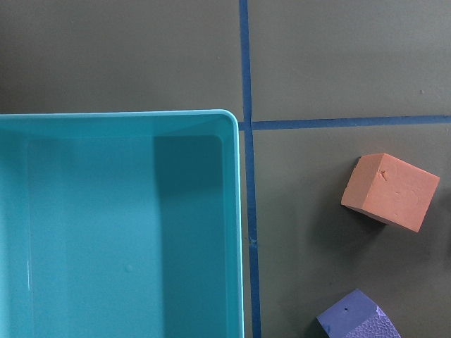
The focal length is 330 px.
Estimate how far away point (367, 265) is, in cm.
38.6
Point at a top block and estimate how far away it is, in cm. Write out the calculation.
Position in the image: (390, 190)
Edge pixels: (377, 220), (403, 161)
Span in the image = sqrt((403 - 377)^2 + (220 - 161)^2) = 64 px
Physical span: about 6.4 cm
Distance = focal length * physical span / span in the image = 330 * 6.4 / 64 = 33.0 cm
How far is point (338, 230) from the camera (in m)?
0.384
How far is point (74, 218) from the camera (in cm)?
37.0
